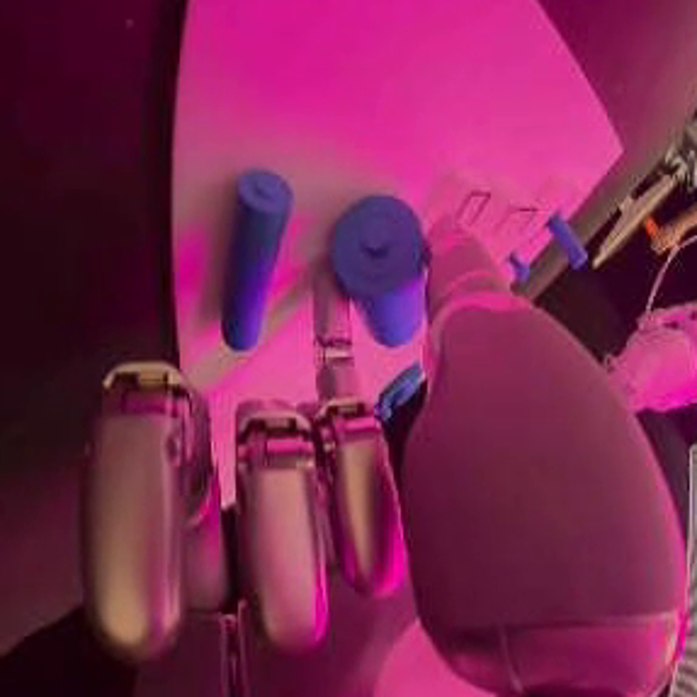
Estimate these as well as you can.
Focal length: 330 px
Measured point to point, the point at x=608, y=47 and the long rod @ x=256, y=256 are 20 cm apart.
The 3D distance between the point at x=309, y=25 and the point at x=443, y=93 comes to 6 cm.
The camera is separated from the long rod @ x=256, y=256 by 9 cm.
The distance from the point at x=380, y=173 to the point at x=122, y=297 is 10 cm.
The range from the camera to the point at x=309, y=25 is 7 cm.
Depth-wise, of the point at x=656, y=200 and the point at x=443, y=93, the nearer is the point at x=443, y=93.
